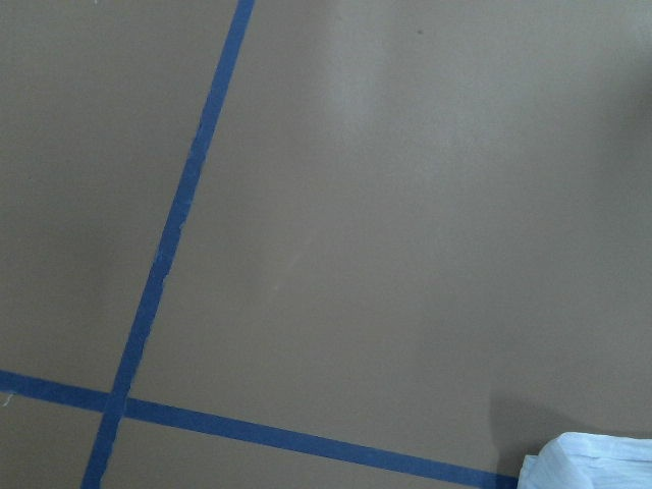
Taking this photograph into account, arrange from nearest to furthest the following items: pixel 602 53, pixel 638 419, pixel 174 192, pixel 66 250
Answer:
pixel 66 250
pixel 174 192
pixel 638 419
pixel 602 53

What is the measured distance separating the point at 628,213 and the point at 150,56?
34.9 cm

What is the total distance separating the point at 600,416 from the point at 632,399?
29 millimetres

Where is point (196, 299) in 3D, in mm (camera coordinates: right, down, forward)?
(-72, 29, 262)

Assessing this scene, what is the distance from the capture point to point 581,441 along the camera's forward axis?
28.8 centimetres

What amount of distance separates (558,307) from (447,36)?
20.7 centimetres

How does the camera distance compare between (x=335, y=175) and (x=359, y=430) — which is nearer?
(x=359, y=430)

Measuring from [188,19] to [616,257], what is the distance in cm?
33.4

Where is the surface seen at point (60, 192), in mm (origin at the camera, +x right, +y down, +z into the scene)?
(-144, -30, 256)

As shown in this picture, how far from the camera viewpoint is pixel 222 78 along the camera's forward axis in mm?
293

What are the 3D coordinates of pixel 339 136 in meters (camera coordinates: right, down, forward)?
(0.009, -0.072, 0.306)

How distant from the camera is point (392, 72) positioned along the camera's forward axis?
0.325 metres

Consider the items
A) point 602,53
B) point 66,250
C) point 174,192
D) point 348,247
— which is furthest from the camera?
point 602,53

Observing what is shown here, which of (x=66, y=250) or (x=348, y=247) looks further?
(x=348, y=247)

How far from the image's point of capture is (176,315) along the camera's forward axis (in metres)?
0.258

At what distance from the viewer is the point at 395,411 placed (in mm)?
278

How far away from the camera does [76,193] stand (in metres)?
0.258

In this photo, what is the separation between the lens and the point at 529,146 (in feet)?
1.120

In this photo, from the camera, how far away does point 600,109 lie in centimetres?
36.5

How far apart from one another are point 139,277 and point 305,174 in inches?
4.49

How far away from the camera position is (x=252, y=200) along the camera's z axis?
282 mm

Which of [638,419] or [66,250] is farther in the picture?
[638,419]

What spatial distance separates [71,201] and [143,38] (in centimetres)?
10.8
